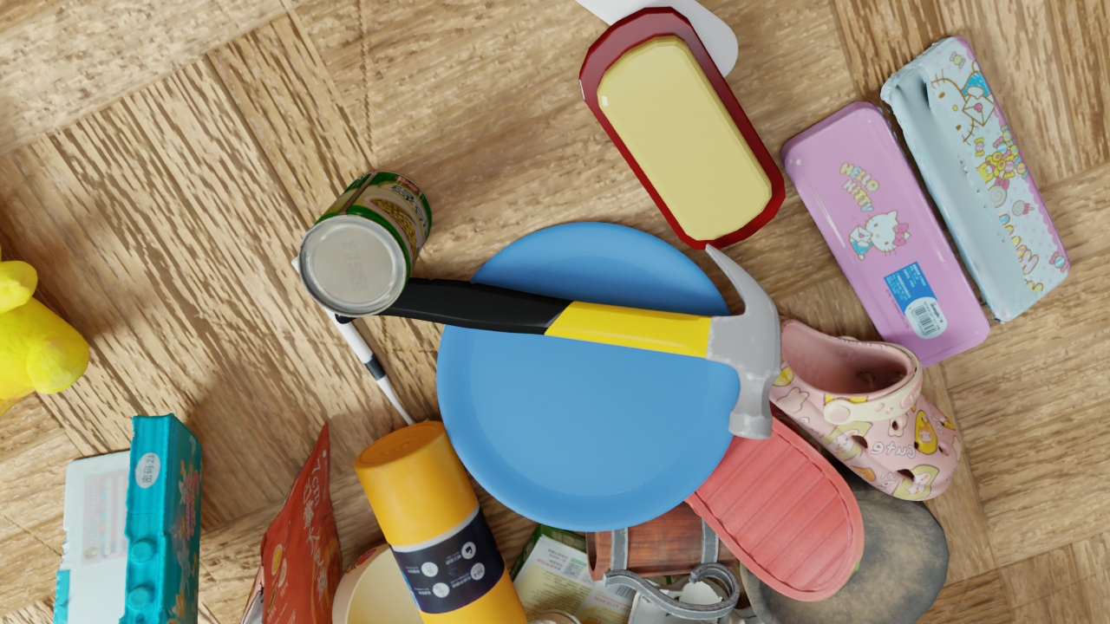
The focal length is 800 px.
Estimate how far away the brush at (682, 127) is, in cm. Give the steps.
Edge pixels: (613, 22), (748, 237)
Physical span parallel to the image plane ≈ 17.1 cm
Span in pixels = √((748 - 613)² + (237 - 22)²) = 254 px
Distance = focal length · physical span / span in pixels = 800 · 17.1 / 254 = 53.9 cm
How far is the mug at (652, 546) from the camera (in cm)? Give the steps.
Edge pixels: (588, 558), (732, 555)
Physical span parallel to the image plane ≈ 11.6 cm
Span in pixels = √((732 - 588)² + (558 - 555)²) = 144 px
Distance = focal length · physical span / span in pixels = 800 · 11.6 / 144 = 64.4 cm
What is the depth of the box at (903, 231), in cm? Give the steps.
Edge pixels: (885, 81), (1020, 315)
Physical span parallel to the image plane ≈ 19.5 cm
Span in pixels = √((1020 - 885)² + (315 - 81)²) = 270 px
Distance = focal length · physical span / span in pixels = 800 · 19.5 / 270 = 57.8 cm
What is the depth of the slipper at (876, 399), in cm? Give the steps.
Edge pixels: (781, 323), (955, 470)
Physical span parallel to the image plane ≈ 16.9 cm
Span in pixels = √((955 - 781)² + (470 - 323)²) = 228 px
Distance = focal length · physical span / span in pixels = 800 · 16.9 / 228 = 59.3 cm
